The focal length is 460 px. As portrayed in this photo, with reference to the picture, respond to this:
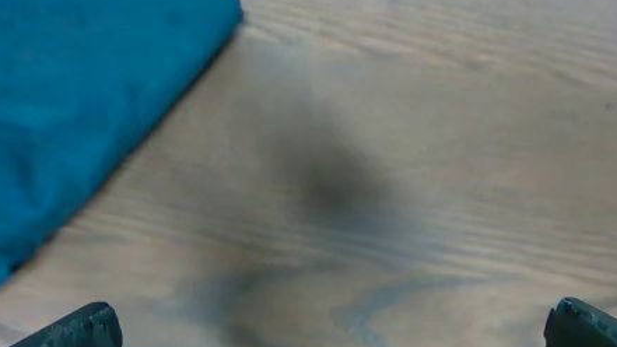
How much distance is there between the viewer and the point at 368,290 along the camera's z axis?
11.62 inches

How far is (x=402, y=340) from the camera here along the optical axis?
0.283 m

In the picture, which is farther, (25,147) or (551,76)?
(551,76)

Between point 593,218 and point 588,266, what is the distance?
0.128 ft

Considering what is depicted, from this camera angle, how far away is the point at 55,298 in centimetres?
28.3

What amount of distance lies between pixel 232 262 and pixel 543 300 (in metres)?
0.209

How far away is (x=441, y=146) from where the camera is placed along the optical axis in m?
0.346

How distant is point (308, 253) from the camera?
0.996 ft

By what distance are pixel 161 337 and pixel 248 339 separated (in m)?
0.051

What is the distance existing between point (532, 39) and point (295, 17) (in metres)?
0.217

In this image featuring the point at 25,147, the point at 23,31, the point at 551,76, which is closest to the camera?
the point at 25,147

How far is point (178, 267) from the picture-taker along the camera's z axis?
295 millimetres

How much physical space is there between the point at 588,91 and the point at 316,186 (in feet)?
0.845

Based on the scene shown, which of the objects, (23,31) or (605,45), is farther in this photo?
(605,45)

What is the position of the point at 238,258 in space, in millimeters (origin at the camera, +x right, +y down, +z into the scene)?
(-45, 55, 300)

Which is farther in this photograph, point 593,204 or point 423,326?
point 593,204

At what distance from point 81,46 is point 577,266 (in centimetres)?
38.1

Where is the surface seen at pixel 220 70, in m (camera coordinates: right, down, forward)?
(-0.069, -0.082, 0.364)

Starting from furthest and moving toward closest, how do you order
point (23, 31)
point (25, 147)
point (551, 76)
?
1. point (551, 76)
2. point (23, 31)
3. point (25, 147)

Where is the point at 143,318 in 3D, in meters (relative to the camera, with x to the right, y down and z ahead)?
(-0.099, 0.087, 0.281)

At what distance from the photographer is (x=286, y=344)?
27.8cm

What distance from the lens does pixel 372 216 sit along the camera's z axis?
0.318 m

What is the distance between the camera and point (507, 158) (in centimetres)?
34.5
